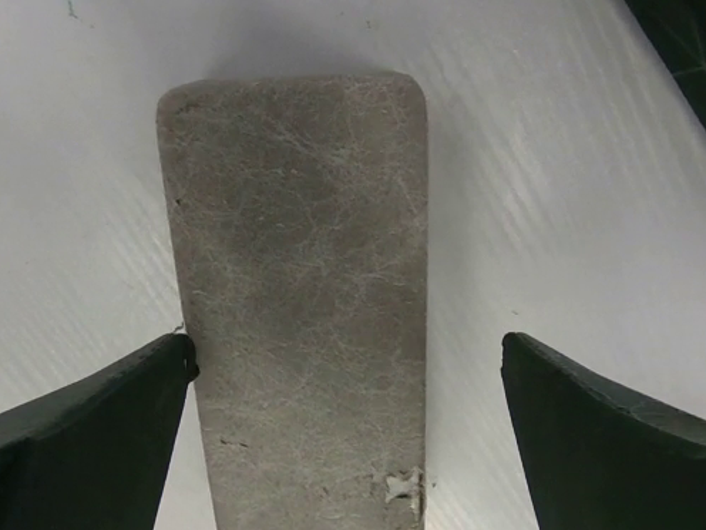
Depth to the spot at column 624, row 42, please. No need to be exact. 16 cm
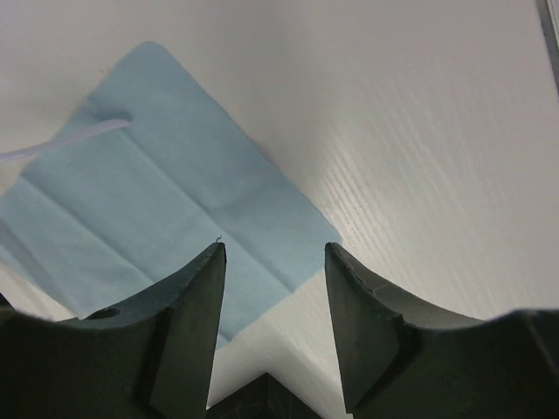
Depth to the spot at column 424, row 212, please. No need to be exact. 17 cm
